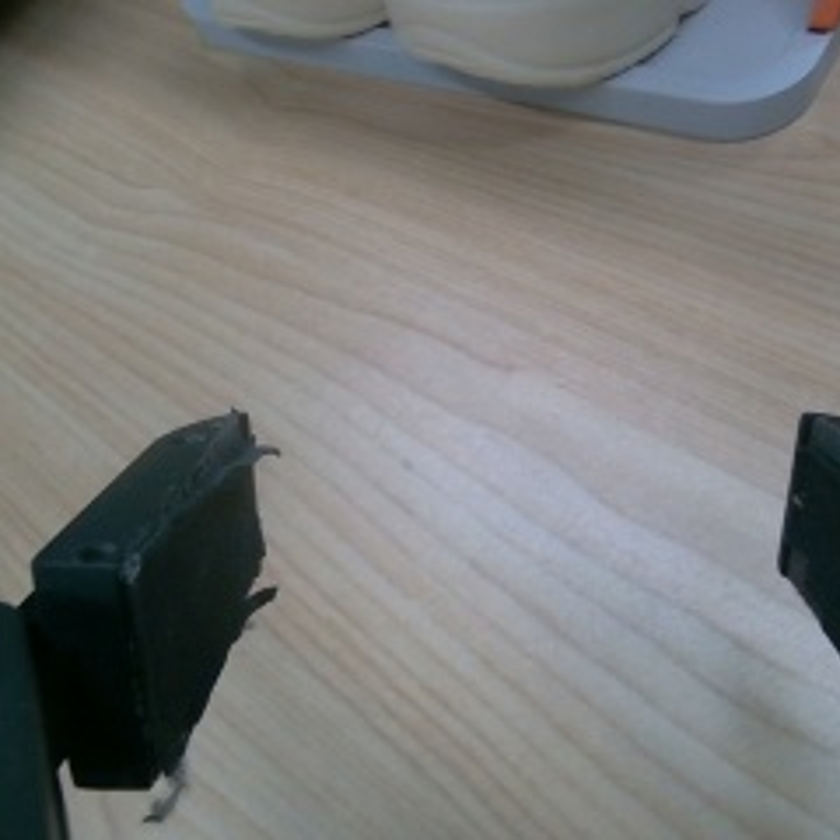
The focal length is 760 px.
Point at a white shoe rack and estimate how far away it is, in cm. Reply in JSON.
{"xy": [726, 82], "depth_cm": 19.8}
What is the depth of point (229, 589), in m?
0.088
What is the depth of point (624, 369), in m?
0.178
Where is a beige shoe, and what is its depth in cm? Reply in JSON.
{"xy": [519, 43], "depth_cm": 19.5}
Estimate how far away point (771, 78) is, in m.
0.194
